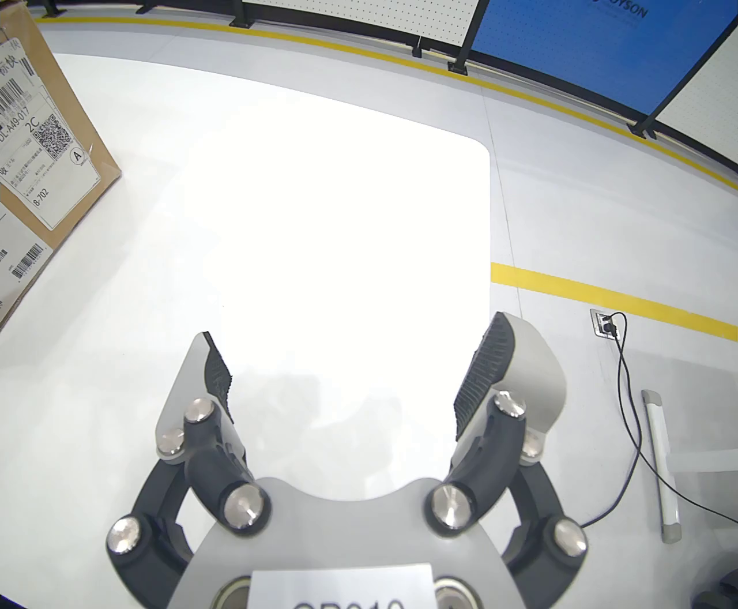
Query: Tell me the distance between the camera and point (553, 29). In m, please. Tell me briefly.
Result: Point (553, 29) sits 1.426 m from the camera.
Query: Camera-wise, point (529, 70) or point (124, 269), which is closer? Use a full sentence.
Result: Between point (124, 269) and point (529, 70), the nearer to the camera turns out to be point (124, 269).
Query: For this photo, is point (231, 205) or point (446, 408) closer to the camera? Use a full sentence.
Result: Measured from the camera, the closer of point (231, 205) and point (446, 408) is point (446, 408).
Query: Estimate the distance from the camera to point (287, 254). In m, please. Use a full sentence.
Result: Relative to the camera, point (287, 254) sits at a depth of 0.276 m.
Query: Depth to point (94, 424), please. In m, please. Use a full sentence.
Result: The distance between the camera and point (94, 424) comes out to 0.201 m.
